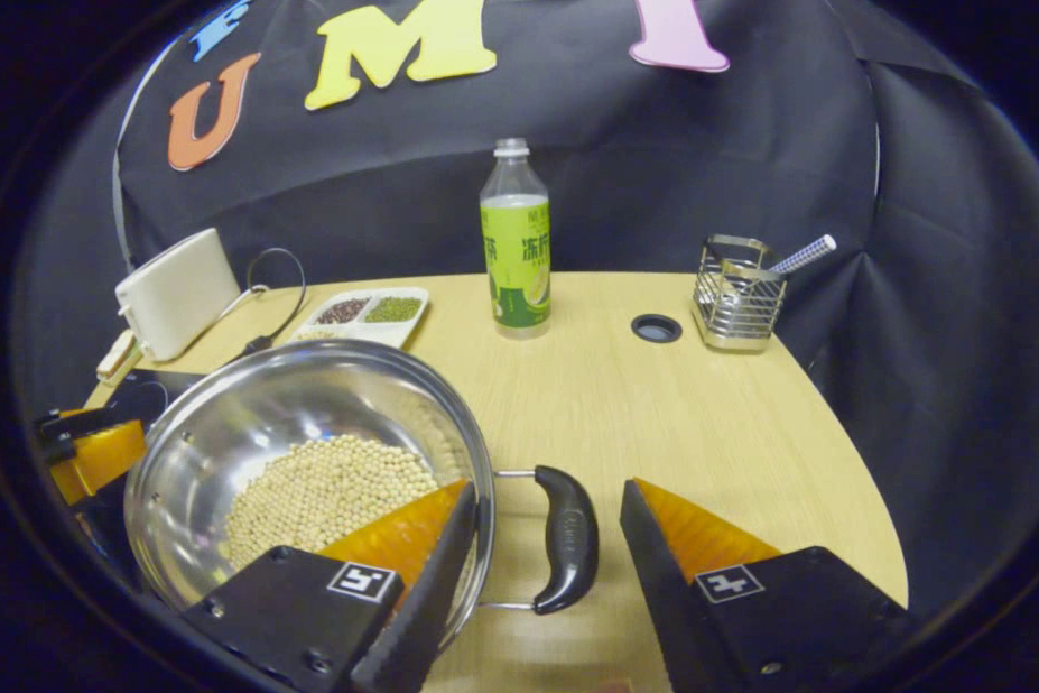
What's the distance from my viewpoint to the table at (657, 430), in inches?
10.3
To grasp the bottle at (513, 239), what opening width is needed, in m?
0.060
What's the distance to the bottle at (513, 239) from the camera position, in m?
0.302
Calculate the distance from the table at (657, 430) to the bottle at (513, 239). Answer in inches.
8.5
